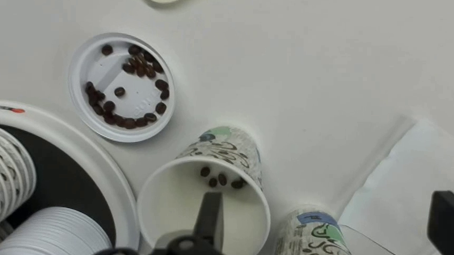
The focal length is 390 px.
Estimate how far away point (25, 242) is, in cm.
32.1
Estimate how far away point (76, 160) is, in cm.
32.2
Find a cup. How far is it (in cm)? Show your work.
Pixel: (223, 154)
Edges: (136, 209), (262, 188)
Apparent size = √((262 − 136)² + (209 − 188)²) = 128 px
Actual size ≈ 8.3 cm
Depth = focal length × actual size ÷ apparent size = 390 × 8.3 ÷ 128 = 25.3 cm
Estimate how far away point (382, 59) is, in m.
0.314
